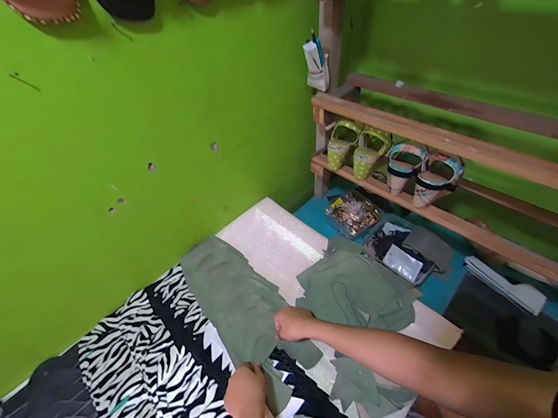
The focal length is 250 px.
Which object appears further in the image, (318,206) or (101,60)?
(318,206)

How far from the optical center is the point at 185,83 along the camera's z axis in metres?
0.479

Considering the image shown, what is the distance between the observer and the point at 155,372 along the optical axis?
51.9 centimetres

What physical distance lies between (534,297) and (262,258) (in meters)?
0.748

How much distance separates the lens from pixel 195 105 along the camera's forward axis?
0.521 metres

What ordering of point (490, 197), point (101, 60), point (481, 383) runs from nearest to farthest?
point (481, 383), point (101, 60), point (490, 197)

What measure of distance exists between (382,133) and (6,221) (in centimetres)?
85.1

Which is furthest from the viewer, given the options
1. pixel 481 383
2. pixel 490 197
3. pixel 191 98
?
pixel 490 197

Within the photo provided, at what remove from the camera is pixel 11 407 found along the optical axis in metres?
0.505

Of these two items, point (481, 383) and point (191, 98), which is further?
point (191, 98)

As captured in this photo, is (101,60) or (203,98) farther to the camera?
(203,98)

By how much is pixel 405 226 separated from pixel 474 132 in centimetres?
33.8

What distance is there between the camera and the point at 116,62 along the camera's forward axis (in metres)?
0.387

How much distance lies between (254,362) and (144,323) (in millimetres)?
285

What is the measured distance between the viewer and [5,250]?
0.504 meters

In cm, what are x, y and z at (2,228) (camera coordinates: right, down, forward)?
(-56.2, 4.0, 50.4)

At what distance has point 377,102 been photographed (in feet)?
2.890

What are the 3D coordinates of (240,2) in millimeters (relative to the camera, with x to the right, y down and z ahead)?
(-74, -399, 478)

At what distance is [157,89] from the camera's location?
17.58 inches

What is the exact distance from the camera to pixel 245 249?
72.3 centimetres

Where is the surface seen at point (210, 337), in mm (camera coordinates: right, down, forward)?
(-155, 292, 562)

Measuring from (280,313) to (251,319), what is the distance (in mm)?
74

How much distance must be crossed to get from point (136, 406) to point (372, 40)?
1.226 m
